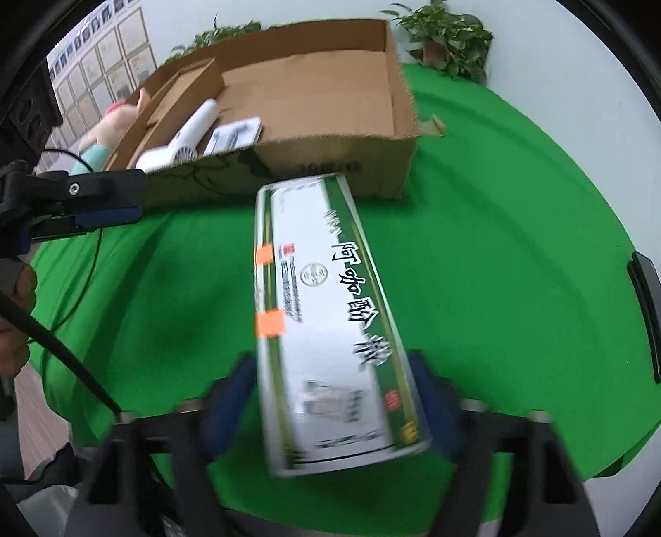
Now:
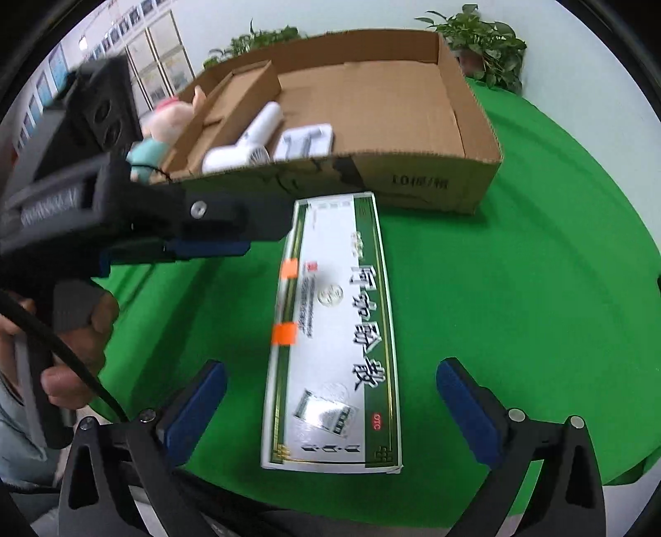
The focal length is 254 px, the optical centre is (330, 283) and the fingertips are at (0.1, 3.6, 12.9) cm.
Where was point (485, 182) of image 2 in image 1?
[402, 162]
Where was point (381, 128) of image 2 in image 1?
[312, 118]
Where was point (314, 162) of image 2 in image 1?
[220, 157]
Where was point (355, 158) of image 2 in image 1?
[257, 149]
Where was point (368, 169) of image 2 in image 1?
[273, 159]
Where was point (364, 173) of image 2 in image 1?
[270, 164]
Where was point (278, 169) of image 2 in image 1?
[193, 167]
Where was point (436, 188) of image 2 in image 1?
[349, 173]
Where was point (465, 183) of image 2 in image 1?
[380, 165]
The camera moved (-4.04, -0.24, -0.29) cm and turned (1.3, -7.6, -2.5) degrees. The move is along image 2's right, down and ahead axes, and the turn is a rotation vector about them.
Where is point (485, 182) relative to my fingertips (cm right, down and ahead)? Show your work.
In image 1: (402, 162)
Lens distortion: too large to triangulate
Depth ≈ 16.6 cm
Right of the camera ≈ 12.6 cm
Down from the camera ≈ -8.2 cm
Offset = (right, down, depth) - fingertips = (12.6, -8.2, 16.6) - (0.1, 3.6, 12.9) = (12.5, -11.8, 3.7) cm
Would closing now pinch that exact spot? no
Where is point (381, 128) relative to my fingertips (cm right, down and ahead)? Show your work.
In image 1: (312, 118)
Lens distortion: too large to triangulate
Depth ≈ 25.4 cm
Right of the camera ≈ 6.0 cm
Down from the camera ≈ -18.2 cm
Offset = (right, down, depth) - fingertips = (6.0, -18.2, 25.4) - (0.1, 3.6, 12.9) = (5.9, -21.8, 12.5) cm
Would closing now pinch that exact spot? no
